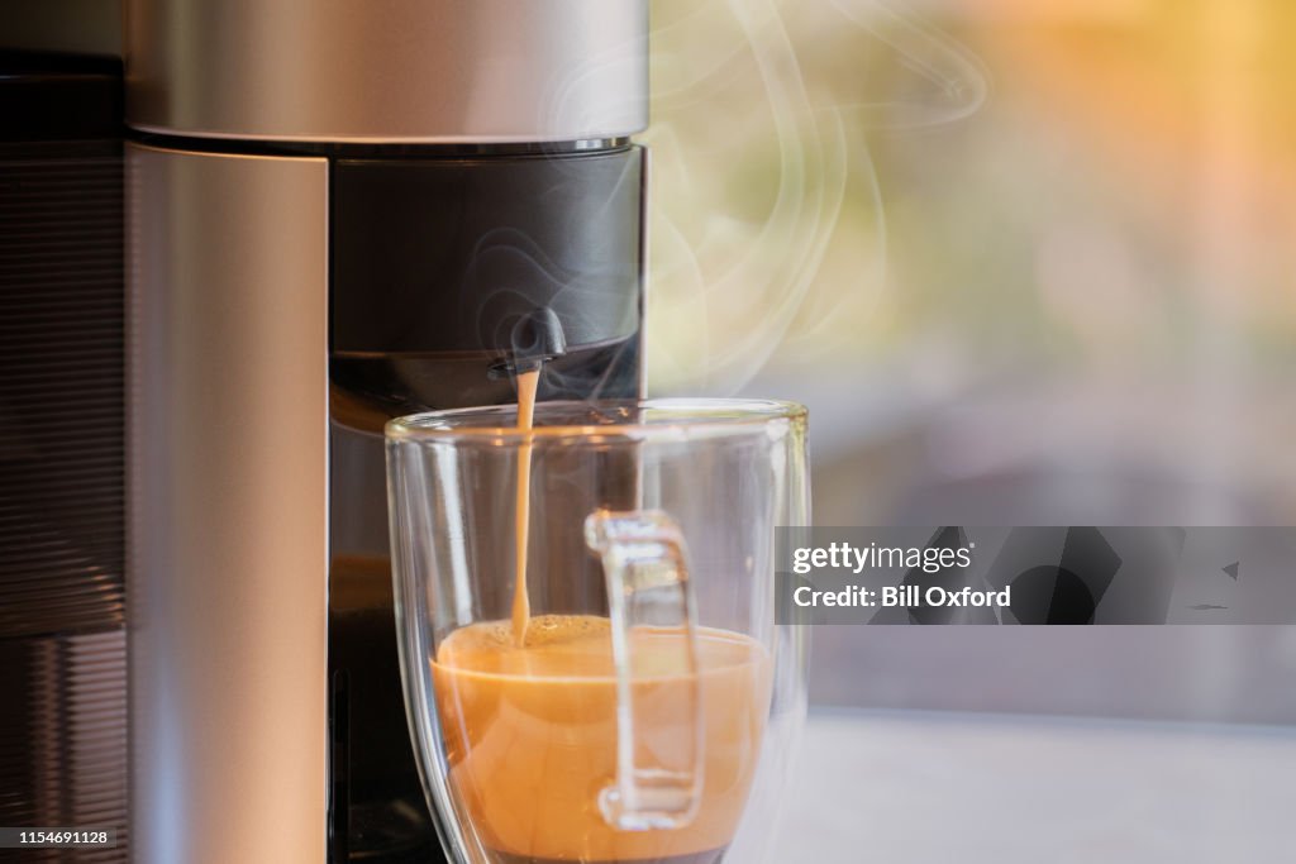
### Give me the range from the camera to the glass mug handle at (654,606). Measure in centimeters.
48.5

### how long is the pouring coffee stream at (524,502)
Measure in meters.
0.057

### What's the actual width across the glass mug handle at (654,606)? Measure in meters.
0.015

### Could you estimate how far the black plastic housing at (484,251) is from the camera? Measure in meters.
0.547

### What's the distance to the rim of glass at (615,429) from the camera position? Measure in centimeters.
48.3

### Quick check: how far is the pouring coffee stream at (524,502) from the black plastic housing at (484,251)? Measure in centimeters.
8.0

